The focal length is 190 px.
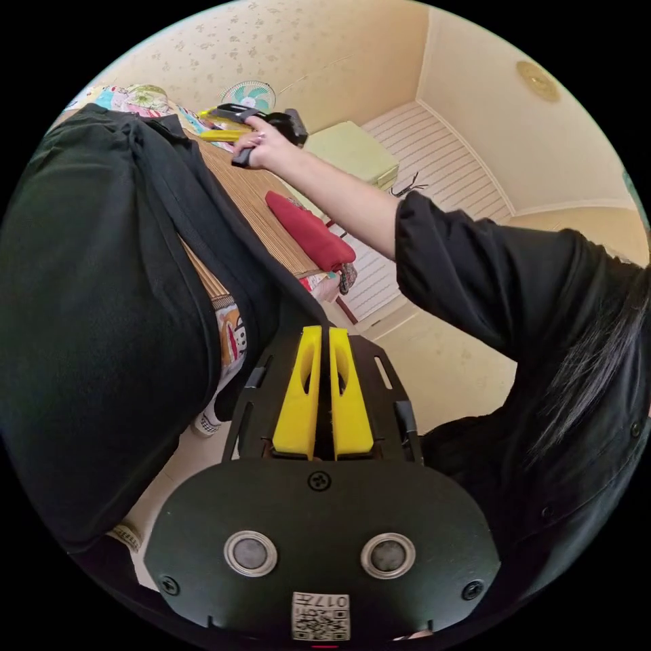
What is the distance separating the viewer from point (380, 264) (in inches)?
84.69

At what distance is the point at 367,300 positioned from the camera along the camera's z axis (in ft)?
7.748

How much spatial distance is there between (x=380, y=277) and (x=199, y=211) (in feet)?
7.299

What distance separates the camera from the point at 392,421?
0.069m

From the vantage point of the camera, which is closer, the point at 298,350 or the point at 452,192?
the point at 298,350

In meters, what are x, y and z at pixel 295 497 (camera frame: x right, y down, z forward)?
(-0.009, 0.046, 0.041)

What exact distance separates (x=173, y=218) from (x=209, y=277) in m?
0.096

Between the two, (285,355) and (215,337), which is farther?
(215,337)

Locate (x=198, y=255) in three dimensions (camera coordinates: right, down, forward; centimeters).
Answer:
(-15.2, -8.9, 18.2)

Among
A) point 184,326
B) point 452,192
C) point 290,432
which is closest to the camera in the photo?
point 290,432

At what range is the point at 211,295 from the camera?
0.178 meters

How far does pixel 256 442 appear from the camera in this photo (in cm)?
6.0

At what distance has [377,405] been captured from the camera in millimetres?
75

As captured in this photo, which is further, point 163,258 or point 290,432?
point 163,258

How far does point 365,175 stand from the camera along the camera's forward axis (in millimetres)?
1525

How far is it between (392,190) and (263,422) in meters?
2.423

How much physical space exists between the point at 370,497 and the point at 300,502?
20 mm

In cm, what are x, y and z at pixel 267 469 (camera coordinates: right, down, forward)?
(-1.9, 4.2, 4.7)

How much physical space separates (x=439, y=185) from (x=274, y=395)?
8.697ft

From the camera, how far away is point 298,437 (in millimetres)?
63

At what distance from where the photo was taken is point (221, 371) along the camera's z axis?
7.06 inches

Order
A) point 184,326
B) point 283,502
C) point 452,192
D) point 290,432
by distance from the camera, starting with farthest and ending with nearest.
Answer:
point 452,192, point 184,326, point 290,432, point 283,502
